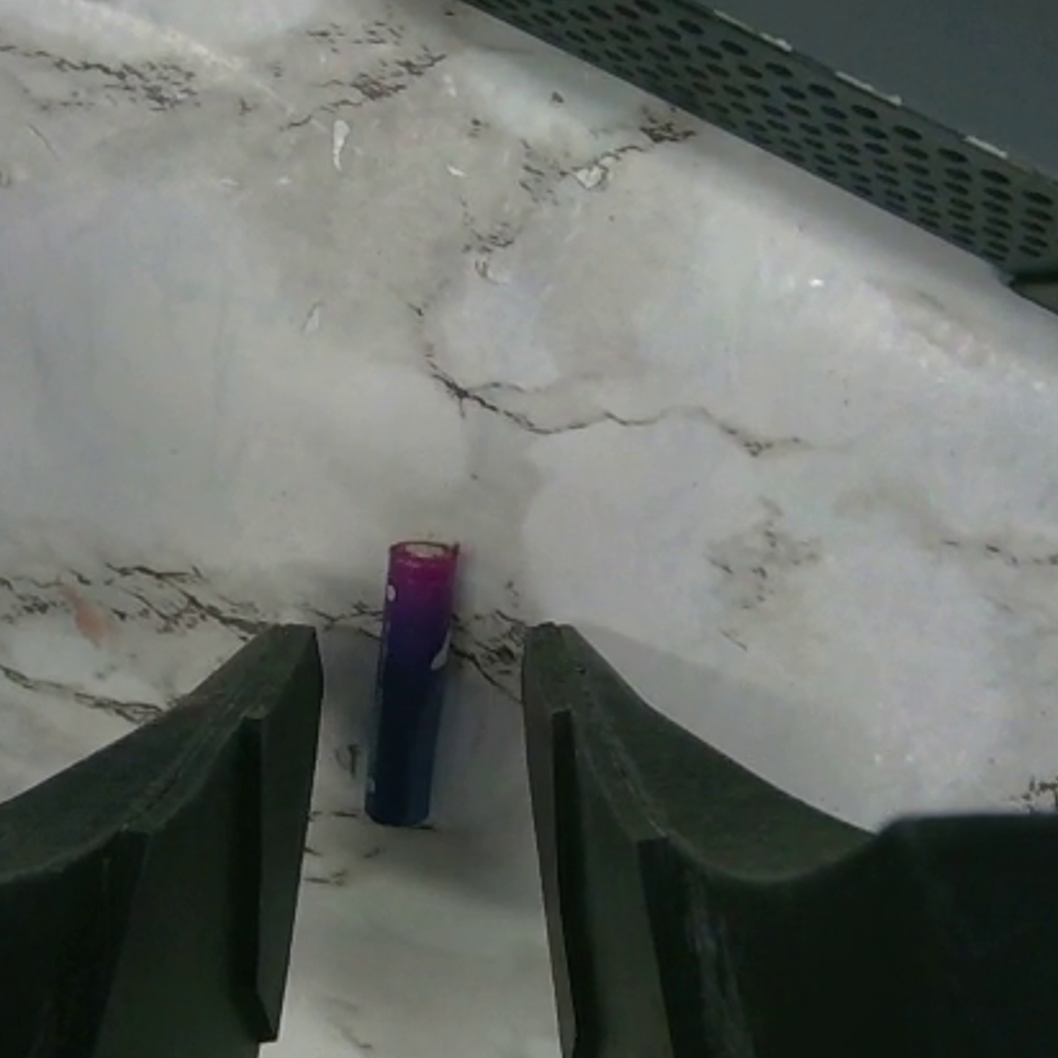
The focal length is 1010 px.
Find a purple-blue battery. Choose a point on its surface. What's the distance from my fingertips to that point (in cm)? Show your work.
Where the fingertips would meet: at (420, 652), depth ≈ 14.9 cm
Purple-blue battery: at (417, 617), depth ≈ 15.0 cm
Forward = object depth - fingertip depth = 15.0 - 14.9 = 0.1 cm
Right of the fingertips ≈ 0.0 cm
Down from the fingertips ≈ -0.5 cm
Total distance = √(forward² + right² + down²) = √(0.1² + 0.0² + (-0.5)²) = 0.5 cm
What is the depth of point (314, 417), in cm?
15.2
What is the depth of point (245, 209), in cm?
14.6
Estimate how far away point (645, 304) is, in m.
0.14
